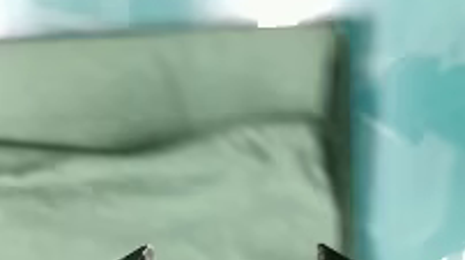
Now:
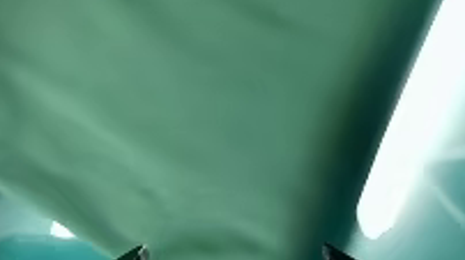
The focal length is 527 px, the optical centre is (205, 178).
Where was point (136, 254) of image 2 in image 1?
on the gripper
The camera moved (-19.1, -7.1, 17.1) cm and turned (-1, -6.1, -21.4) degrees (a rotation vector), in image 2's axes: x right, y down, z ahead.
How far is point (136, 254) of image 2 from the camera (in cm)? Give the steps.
Same point in image 1: it moves with the camera, so can't triangulate
Depth ≈ 16.1 cm
